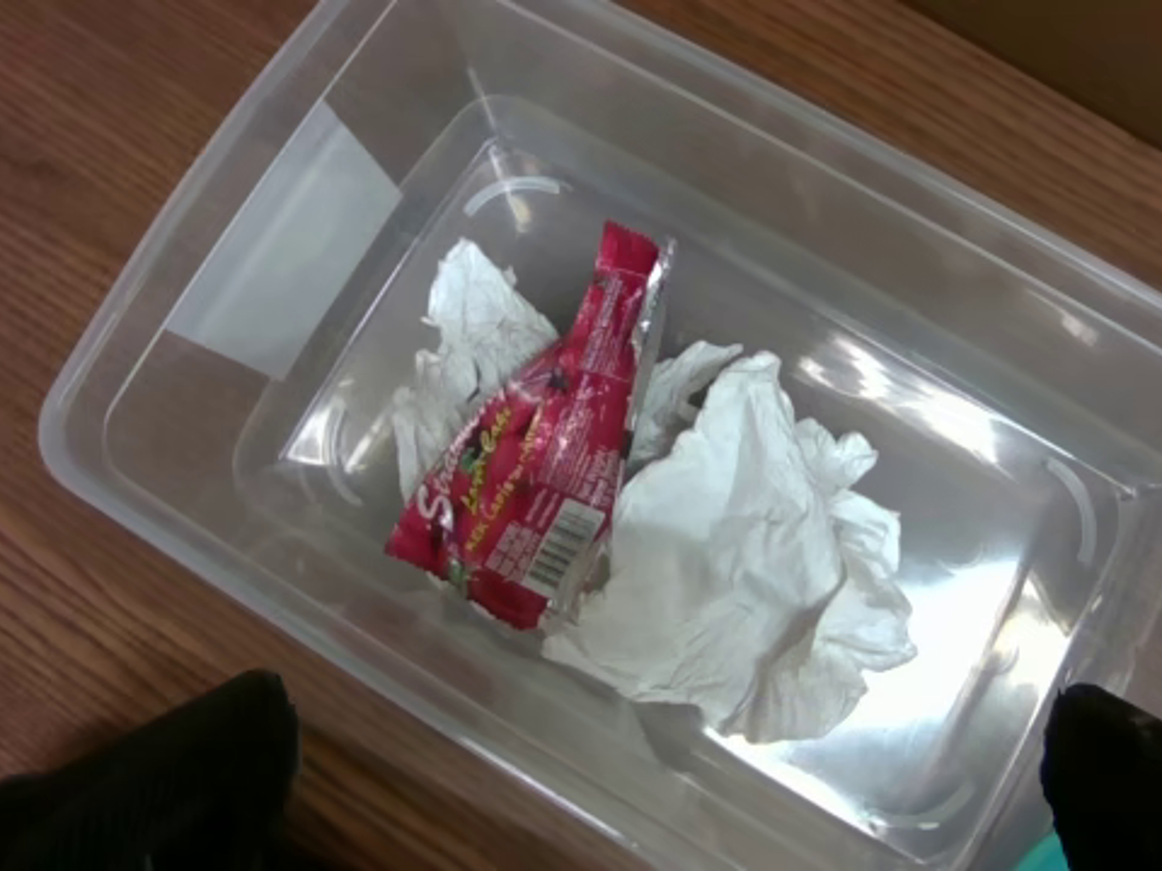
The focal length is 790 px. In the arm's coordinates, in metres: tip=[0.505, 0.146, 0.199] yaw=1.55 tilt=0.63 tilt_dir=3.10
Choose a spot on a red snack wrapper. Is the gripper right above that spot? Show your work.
Red snack wrapper: at (507, 518)
Spot straight below the gripper: (661, 623)
Offset right in the image ≈ -0.053 m
Offset up in the image ≈ 0.035 m
Image right, in the arm's axes = (cos(yaw), sin(yaw)) = (cos(1.55), sin(1.55)) = (0.021, 1.000)
Image up, in the arm's axes = (-sin(yaw), cos(yaw)) = (-1.000, 0.021)
Move = offset right × image right + offset up × image up = -0.053 × (0.021, 1.000) + 0.035 × (-1.000, 0.021) = (-0.036, -0.052) m
New position = tip + move = (0.505, 0.146) + (-0.036, -0.052) = (0.469, 0.094) m
Length of the move = √((-0.036)² + (-0.052)²) = 0.063 m
Lined up (within 0.02 m)? 0.063 ≥ 0.02, so no
